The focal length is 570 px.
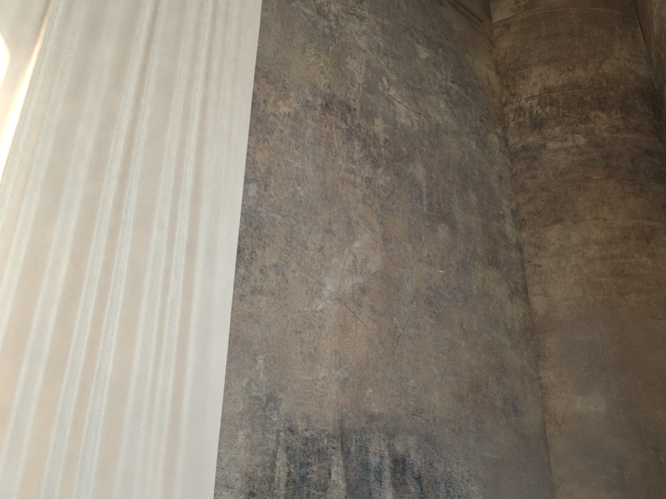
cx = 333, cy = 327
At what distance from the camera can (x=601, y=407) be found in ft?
20.2

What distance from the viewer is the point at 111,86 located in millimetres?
4167

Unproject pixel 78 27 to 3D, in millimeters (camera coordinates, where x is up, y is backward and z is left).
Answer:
(2178, -4159, 1853)

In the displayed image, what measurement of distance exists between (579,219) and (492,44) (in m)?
3.34

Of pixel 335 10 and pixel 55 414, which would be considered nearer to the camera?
pixel 55 414

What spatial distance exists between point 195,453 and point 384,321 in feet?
7.58

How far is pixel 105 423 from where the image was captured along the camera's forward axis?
3408 mm

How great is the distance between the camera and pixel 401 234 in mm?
5870

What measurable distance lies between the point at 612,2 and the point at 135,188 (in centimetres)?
824

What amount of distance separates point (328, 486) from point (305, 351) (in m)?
1.08

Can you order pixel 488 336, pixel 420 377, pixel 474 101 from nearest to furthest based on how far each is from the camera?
1. pixel 420 377
2. pixel 488 336
3. pixel 474 101

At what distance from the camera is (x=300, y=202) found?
5.15 meters

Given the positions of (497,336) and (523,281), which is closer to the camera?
(497,336)

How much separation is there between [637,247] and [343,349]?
13.8ft

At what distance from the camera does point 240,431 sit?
160 inches

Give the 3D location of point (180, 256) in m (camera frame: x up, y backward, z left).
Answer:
(0.50, -4.06, 1.08)

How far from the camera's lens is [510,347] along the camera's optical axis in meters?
6.40

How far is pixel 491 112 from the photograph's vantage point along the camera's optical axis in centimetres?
789

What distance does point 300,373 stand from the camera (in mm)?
4551

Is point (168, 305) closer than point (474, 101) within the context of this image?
Yes

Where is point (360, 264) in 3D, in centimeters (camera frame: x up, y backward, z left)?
(59, -536, -26)

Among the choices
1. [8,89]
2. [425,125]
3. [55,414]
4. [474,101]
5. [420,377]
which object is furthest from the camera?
[474,101]

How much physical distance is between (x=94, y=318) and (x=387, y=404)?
8.37 feet
